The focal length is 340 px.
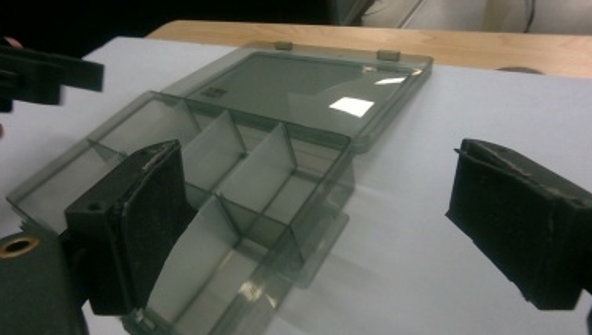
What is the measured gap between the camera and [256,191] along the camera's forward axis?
8.23 inches

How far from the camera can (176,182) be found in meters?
0.094

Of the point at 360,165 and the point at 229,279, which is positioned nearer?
the point at 229,279

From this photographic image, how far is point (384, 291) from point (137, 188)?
13.8 cm

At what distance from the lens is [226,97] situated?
33.6 centimetres

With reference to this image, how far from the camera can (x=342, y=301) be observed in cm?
17.2

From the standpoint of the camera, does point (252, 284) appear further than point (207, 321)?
No

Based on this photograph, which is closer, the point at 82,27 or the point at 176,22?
the point at 176,22

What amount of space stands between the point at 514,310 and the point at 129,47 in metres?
0.534

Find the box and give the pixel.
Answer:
[221,183]

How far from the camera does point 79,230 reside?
0.216 feet

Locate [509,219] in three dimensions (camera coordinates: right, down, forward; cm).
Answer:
(5.0, 1.2, 8.0)

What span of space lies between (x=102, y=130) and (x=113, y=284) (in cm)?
22.2

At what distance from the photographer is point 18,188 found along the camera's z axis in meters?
0.224

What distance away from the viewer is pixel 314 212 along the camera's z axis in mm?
176

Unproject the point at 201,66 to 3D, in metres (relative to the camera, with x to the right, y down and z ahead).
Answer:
(-0.111, -0.119, 0.398)

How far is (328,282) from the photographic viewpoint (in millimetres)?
181

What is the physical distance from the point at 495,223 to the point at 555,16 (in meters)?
1.990
